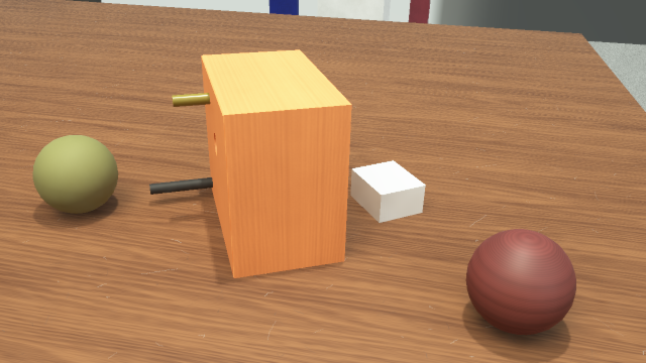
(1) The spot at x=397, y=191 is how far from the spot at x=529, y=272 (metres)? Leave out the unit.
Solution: 0.106
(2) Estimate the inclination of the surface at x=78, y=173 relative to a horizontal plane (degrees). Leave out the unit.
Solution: 65
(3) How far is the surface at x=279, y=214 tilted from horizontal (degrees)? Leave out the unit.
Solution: 90
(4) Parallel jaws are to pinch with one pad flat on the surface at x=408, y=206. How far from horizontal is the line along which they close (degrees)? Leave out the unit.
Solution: 0
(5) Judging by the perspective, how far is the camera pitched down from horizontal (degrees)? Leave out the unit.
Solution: 28
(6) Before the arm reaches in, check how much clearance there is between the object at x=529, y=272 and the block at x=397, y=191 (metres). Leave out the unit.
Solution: 0.071
